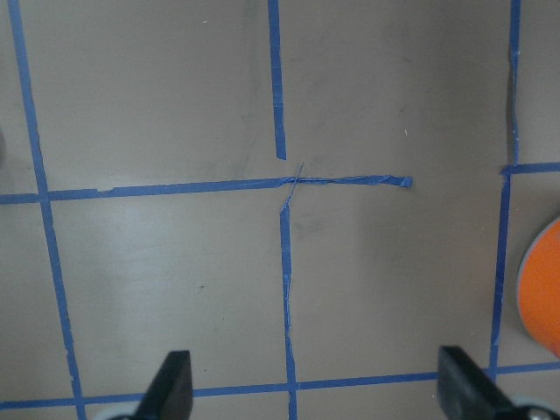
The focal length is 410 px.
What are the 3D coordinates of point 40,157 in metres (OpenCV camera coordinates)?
(-0.241, -0.054, 0.406)

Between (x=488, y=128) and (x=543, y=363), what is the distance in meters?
0.288

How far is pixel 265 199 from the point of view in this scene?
1.389 ft

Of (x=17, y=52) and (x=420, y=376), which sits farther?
(x=420, y=376)

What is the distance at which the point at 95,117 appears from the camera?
1.313 ft

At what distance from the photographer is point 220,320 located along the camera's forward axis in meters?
0.449

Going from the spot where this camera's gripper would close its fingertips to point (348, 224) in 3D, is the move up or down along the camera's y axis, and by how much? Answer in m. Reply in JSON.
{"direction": "up", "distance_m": 0.044}

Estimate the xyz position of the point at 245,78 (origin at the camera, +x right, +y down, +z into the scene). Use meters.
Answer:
(-0.035, -0.131, 0.398)

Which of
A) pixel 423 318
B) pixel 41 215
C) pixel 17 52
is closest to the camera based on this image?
pixel 17 52

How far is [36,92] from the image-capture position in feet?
1.290

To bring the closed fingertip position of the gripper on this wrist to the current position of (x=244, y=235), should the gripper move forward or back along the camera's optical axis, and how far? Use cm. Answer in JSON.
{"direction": "forward", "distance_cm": 27.0}

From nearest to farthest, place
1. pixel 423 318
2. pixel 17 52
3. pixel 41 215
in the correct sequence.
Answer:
pixel 17 52
pixel 41 215
pixel 423 318

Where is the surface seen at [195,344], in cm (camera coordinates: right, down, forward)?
(-9.6, 14.8, 45.4)

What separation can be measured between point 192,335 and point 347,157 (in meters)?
0.257

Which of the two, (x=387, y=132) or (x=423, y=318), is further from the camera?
(x=423, y=318)

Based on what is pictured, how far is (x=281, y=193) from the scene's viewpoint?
42.3cm

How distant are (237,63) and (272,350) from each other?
12.18 inches

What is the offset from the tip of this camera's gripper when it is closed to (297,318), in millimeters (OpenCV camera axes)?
(6, 61, 291)

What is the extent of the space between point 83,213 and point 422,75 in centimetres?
37.1

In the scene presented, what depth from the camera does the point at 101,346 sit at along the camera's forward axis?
450 mm

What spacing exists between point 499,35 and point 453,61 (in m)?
0.051

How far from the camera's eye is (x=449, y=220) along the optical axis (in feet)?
1.429

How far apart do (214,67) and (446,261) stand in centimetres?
31.7

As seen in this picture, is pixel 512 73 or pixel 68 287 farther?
pixel 68 287

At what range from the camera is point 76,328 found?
1.459ft

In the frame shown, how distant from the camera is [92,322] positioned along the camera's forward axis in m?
0.444

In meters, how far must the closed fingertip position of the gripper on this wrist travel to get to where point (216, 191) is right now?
0.282
